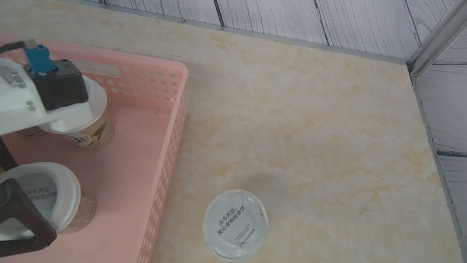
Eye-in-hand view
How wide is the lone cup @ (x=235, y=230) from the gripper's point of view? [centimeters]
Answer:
7.1 centimeters
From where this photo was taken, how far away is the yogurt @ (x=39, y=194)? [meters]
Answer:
0.221 meters
